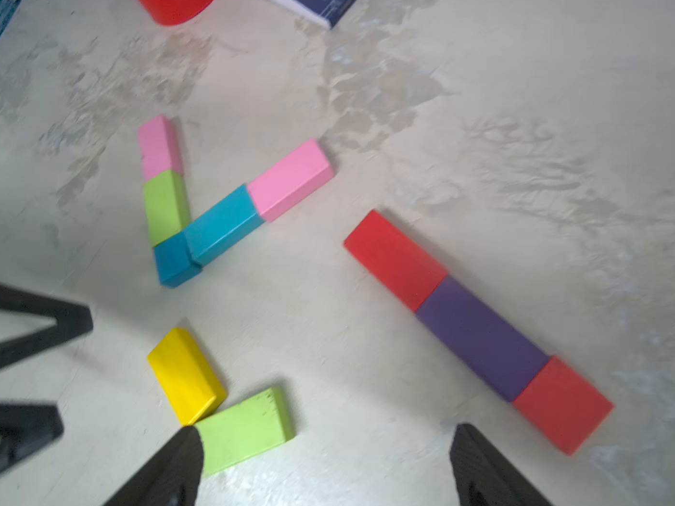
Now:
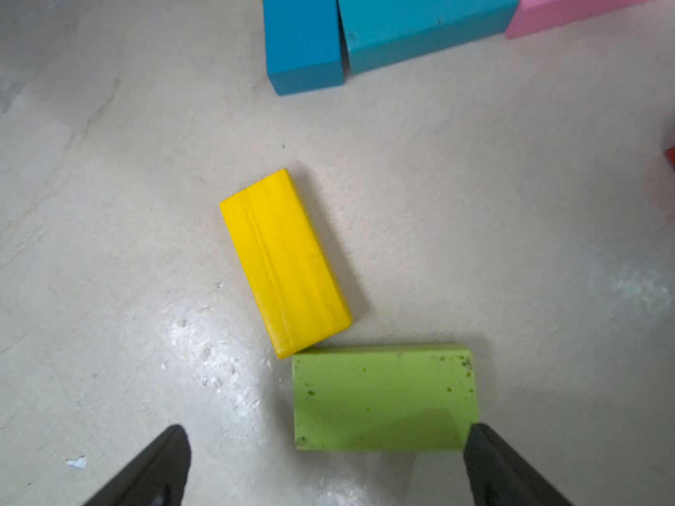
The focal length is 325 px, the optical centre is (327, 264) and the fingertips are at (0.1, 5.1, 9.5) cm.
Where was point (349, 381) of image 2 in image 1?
[218, 427]
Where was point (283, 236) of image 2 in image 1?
[177, 361]
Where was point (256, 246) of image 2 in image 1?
[164, 372]
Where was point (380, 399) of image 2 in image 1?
[234, 431]
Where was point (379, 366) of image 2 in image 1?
[232, 413]
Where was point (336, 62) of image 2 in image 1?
[190, 266]
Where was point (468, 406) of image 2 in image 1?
[275, 418]
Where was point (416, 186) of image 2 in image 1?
[244, 310]
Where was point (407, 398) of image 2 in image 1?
[246, 425]
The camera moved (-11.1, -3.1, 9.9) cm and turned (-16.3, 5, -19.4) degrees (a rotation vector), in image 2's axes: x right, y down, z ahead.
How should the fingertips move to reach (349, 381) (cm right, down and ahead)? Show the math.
In image 1: (218, 427)
Lens distortion: small
With the camera's turn undone = (218, 427) rotated by (16.3, -5, 19.4) degrees = (164, 282)
Disparity in x = 164 - 349 = -185 px
Pixels from centre = 164 - 327 = -163 px
Depth = (focal length * move right - pixels from centre * move ahead) / disparity = (325 * (-11.1) - (-163) * 9.9) / (-185) = (-3607.5 - (-1613.7)) / (-185) = -1993.8 / (-185) = 10.8 cm
Right of the camera: about 0.7 cm
Down from the camera: about 3.6 cm
Offset = (right, down, depth) - fingertips = (0.7, 3.6, 10.8) - (0.1, 5.1, 9.5) = (0.6, -1.5, 1.3) cm
Between the fingers? no
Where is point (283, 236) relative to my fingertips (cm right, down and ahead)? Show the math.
In image 1: (177, 361)
Lens distortion: small
With the camera's turn undone = (177, 361) rotated by (16.3, -5, 19.4) degrees = (136, 209)
Disparity in x = 136 - 283 = -147 px
Pixels from centre = 136 - 327 = -191 px
Depth = (focal length * move right - pixels from centre * move ahead) / disparity = (325 * (-11.1) - (-191) * 9.9) / (-147) = (-3607.5 - (-1890.9)) / (-147) = -1716.6 / (-147) = 11.7 cm
Right of the camera = (x - centre x) * depth / focal length = (283 - 327) * 11.7 / 325 = -1.6 cm
Down from the camera = (y - centre y) * depth / focal length = (236 - 264) * 11.7 / 325 = -1.0 cm
Offset = (right, down, depth) - fingertips = (-1.6, -1.0, 11.7) - (0.1, 5.1, 9.5) = (-1.7, -6.1, 2.2) cm
Between the fingers? no
